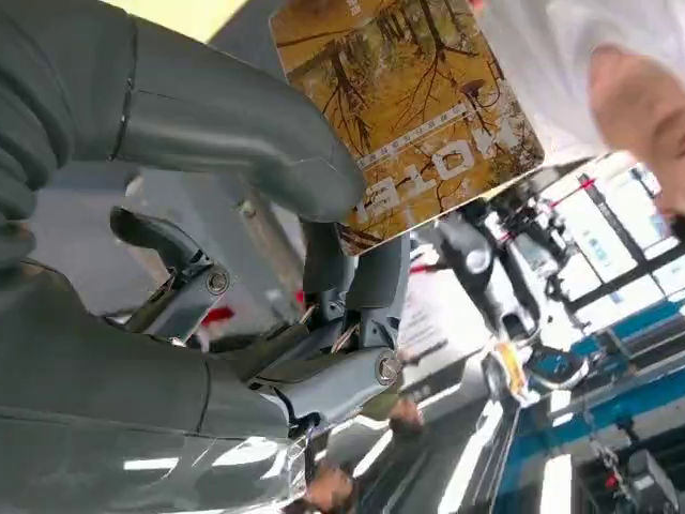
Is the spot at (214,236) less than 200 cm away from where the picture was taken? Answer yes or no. Yes.
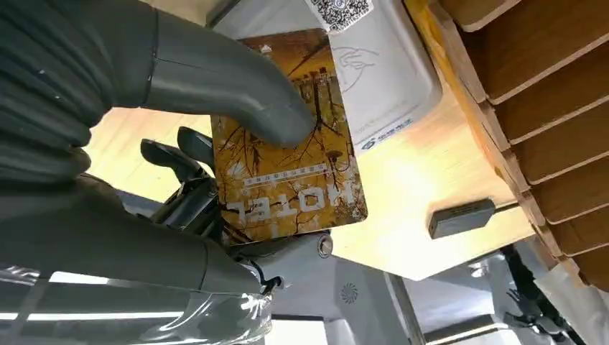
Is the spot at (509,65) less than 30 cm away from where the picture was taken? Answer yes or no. Yes.
